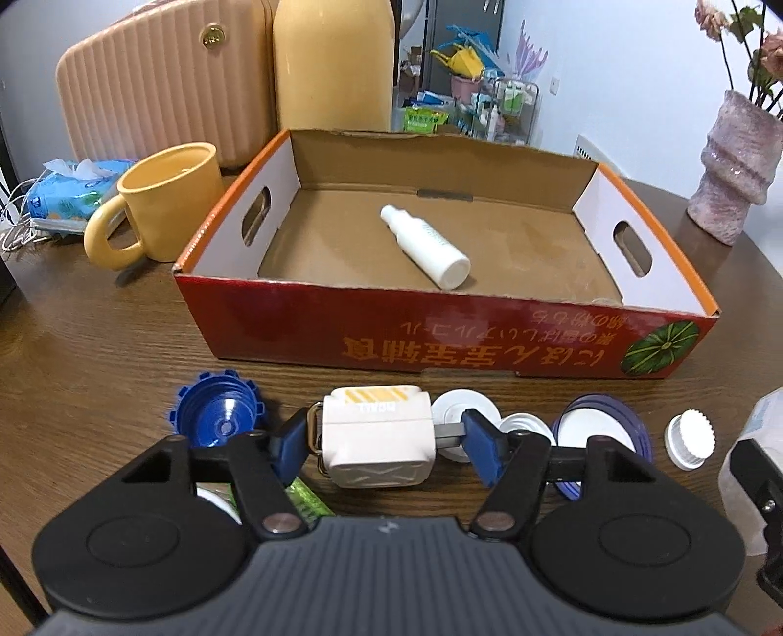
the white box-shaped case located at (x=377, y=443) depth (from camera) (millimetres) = 135
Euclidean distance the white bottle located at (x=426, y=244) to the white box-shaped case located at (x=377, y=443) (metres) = 0.16
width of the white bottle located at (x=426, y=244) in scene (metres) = 0.03
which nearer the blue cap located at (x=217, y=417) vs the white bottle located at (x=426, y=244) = blue cap
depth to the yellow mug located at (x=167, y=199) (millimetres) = 237
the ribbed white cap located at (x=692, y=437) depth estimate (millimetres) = 168
